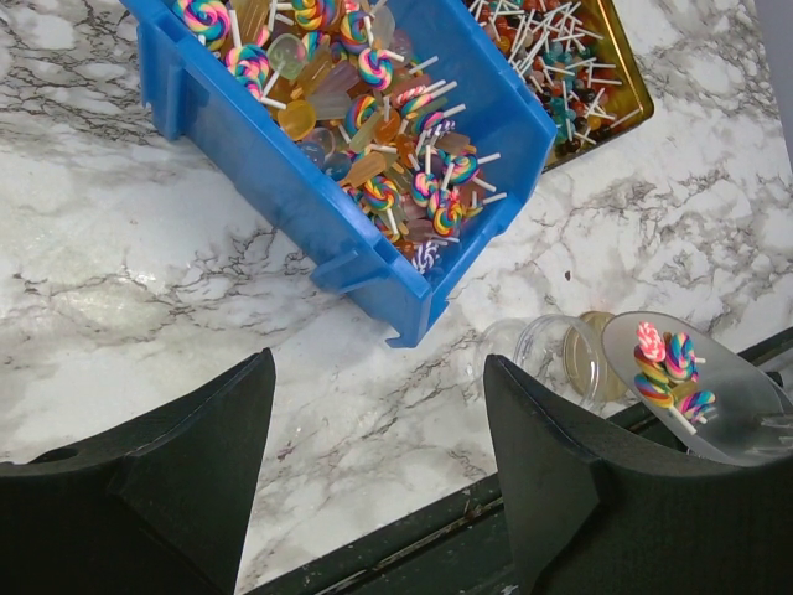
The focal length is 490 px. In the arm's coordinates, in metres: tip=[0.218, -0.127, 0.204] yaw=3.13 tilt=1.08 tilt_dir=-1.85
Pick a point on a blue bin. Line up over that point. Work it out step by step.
Blue bin: at (196, 99)
Where the gripper would land: (261, 370)
Gap right in the image ≈ -0.053 m
Gap up in the image ≈ 0.137 m
Image right, in the arm's axes = (cos(yaw), sin(yaw)) = (cos(3.13), sin(3.13)) = (-1.000, 0.012)
Image up, in the arm's axes = (-sin(yaw), cos(yaw)) = (-0.012, -1.000)
Move = gap right × image right + gap up × image up = -0.053 × (-1.000, 0.012) + 0.137 × (-0.012, -1.000) = (0.051, -0.138) m
New position = tip + move = (0.218, -0.127) + (0.051, -0.138) = (0.269, -0.265) m
Distance to move = √(0.051² + (-0.138)²) = 0.147 m
Lined up before moving (within 0.02 m)? 0.147 ≥ 0.02, so no
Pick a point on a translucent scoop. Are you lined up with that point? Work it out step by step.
Translucent scoop: at (734, 430)
Where the gripper would land: (261, 370)
Gap right in the image ≈ 0.229 m
Gap up in the image ≈ -0.035 m
Image right, in the arm's axes = (cos(yaw), sin(yaw)) = (cos(3.13), sin(3.13)) = (-1.000, 0.012)
Image up, in the arm's axes = (-sin(yaw), cos(yaw)) = (-0.012, -1.000)
Move = gap right × image right + gap up × image up = 0.229 × (-1.000, 0.012) + (-0.035) × (-0.012, -1.000) = (-0.229, 0.038) m
New position = tip + move = (0.218, -0.127) + (-0.229, 0.038) = (-0.011, -0.089) m
Distance to move = √((-0.229)² + 0.038²) = 0.232 m
Lined up (within 0.02 m)? 0.232 ≥ 0.02, so no
